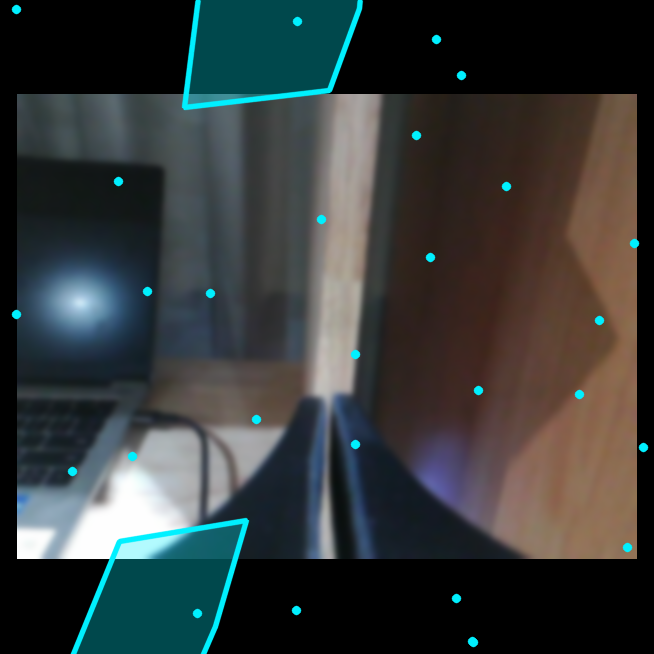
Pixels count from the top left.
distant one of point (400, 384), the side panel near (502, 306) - point (400, 384)
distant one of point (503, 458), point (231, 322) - point (231, 322)
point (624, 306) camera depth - 26.6 cm
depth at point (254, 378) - 55.7 cm
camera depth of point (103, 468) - 34.8 cm
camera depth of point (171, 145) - 54.2 cm
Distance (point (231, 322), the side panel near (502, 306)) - 37.8 cm
